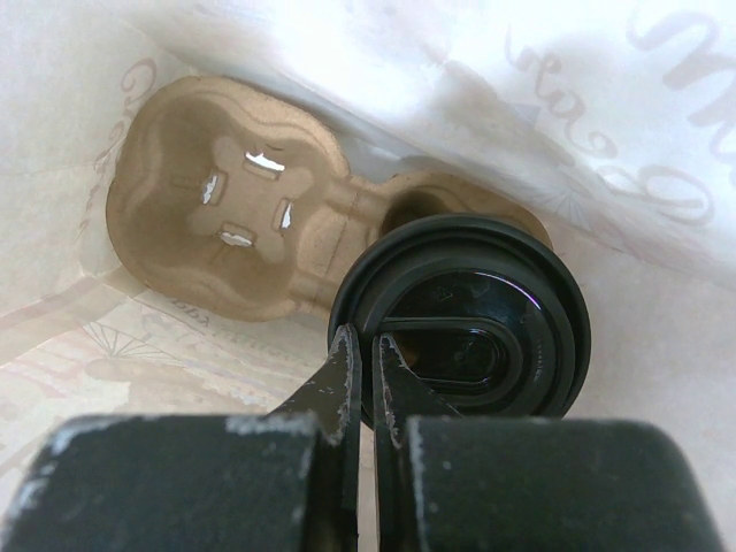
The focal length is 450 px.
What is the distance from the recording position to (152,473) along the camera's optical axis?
0.032m

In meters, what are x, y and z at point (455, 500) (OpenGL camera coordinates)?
(0.006, -0.015, -0.030)

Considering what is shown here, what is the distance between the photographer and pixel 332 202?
0.207 m

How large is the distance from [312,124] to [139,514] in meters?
0.188

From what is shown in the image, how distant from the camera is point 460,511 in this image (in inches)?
1.18

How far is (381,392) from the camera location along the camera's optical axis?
0.093 meters

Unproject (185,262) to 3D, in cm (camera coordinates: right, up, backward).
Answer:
(-9.5, 0.9, -22.7)

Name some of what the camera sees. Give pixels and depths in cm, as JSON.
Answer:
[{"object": "cardboard cup carrier", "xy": [219, 219], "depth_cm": 22.4}]

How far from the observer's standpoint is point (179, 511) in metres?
0.030

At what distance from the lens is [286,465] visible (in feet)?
0.107

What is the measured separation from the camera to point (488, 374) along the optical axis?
0.149 m

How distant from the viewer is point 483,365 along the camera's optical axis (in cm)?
14.8

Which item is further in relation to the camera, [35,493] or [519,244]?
[519,244]

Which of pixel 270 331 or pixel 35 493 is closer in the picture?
pixel 35 493

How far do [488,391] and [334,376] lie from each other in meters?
0.068

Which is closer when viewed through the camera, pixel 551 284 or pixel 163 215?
pixel 551 284

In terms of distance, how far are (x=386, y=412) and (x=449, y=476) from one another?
5.1 centimetres

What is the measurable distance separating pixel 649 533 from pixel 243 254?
8.51 inches
